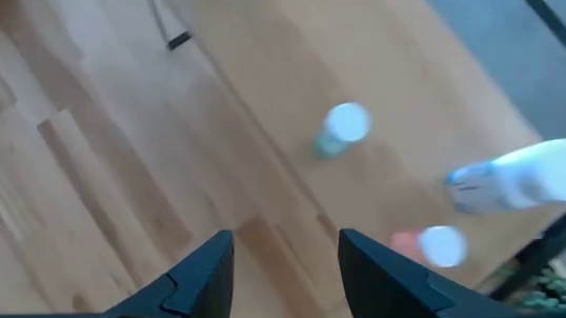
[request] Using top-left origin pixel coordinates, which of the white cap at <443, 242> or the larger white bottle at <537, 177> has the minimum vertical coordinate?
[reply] the larger white bottle
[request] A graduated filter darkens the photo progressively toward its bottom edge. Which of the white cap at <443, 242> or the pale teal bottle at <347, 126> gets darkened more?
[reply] the white cap
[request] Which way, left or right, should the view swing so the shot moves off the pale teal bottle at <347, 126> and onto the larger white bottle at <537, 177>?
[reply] right
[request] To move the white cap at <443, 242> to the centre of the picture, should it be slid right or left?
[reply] left
